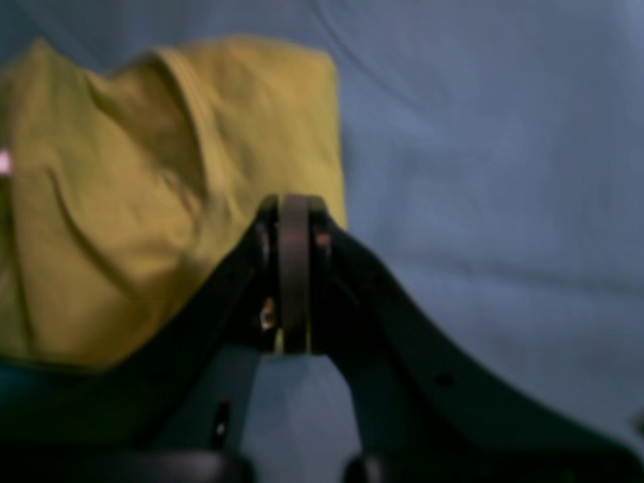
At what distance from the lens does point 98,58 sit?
8.99 inches

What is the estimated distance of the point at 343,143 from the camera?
214mm

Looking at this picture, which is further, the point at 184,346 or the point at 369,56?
the point at 369,56

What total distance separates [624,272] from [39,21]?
0.383 metres

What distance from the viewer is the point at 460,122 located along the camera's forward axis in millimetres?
212

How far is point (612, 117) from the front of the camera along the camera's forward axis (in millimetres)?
209

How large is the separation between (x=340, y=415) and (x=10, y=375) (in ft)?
0.652

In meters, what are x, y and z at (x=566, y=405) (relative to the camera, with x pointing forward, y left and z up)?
(0.192, -0.124, -0.083)

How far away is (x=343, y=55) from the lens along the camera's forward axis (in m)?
0.222

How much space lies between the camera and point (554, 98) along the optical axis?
8.34 inches

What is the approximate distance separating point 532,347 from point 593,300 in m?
0.040

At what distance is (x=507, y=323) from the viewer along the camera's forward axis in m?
0.198

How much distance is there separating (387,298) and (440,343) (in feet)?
0.047

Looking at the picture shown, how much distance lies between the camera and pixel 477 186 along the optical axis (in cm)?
20.8

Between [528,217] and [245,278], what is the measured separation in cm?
18.0

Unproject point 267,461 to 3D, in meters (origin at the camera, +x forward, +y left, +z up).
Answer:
(0.198, 0.030, -0.120)

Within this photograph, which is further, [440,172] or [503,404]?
[440,172]

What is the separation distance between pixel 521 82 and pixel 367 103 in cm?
8.6

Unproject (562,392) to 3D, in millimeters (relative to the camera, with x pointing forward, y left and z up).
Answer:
(193, -122, -77)

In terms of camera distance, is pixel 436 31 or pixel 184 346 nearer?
pixel 184 346

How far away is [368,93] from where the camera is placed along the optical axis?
0.714ft
